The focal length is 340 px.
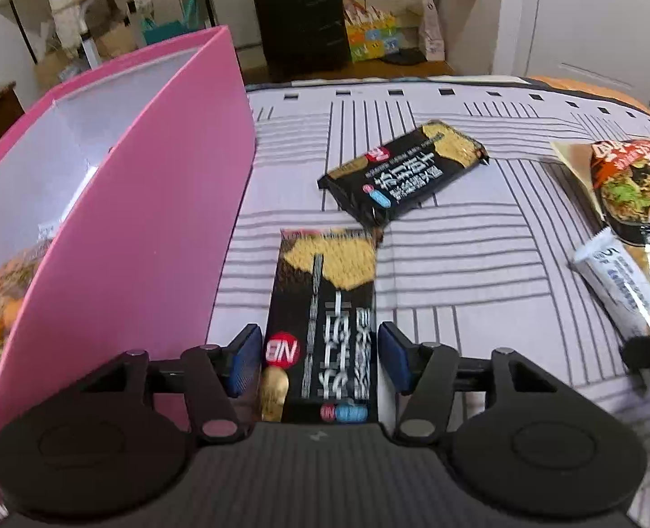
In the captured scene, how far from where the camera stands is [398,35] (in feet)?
4.28

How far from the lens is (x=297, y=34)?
44.76 inches

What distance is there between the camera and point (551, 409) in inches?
2.24

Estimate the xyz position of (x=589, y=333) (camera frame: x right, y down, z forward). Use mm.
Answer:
(144, 39, 139)

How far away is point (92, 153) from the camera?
0.897ft

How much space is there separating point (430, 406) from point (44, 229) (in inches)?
13.00

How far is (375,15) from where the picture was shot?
1.21 m

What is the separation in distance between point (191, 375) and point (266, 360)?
0.07 m

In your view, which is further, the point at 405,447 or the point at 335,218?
the point at 335,218

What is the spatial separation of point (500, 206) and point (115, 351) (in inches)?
8.78

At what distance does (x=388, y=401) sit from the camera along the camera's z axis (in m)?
0.14

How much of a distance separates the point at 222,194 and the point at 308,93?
0.623 feet

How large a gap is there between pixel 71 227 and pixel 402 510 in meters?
0.10

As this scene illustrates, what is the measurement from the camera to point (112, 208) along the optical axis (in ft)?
0.32

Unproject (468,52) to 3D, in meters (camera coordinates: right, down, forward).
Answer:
(0.589, -0.849, 1.076)

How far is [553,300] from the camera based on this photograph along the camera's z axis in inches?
6.09

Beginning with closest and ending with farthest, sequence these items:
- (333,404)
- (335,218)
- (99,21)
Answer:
(333,404)
(335,218)
(99,21)

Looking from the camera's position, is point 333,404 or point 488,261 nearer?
point 333,404

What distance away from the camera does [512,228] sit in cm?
18.6

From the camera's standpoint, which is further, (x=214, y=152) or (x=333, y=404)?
(x=214, y=152)

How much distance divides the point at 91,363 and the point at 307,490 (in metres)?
0.08

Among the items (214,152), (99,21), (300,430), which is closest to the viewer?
(300,430)

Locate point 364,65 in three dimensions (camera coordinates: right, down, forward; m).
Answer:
(0.183, -0.894, 1.326)
